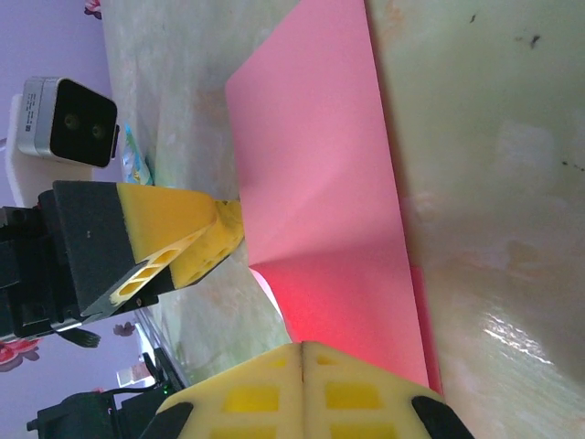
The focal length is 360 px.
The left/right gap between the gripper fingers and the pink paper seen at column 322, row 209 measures 9 mm right.
